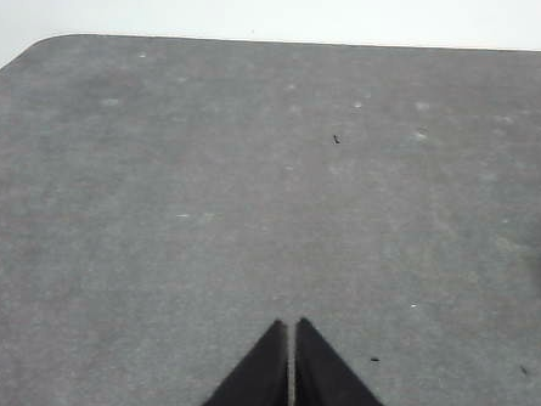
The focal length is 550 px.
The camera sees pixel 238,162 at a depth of 435 mm.
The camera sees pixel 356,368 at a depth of 265 mm.
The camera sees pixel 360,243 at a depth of 349 mm.
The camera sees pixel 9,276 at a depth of 315 mm.
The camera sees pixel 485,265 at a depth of 333 mm.
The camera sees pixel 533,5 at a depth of 673 mm.
